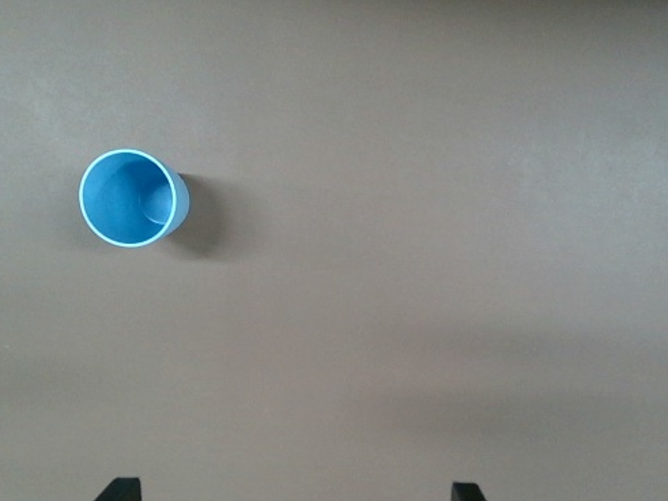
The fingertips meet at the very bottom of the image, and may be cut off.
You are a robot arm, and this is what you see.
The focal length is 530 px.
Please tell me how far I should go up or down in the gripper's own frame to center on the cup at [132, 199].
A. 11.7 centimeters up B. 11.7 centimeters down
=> A
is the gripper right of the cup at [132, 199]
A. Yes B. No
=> A
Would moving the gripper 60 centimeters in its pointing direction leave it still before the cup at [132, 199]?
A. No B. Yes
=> A
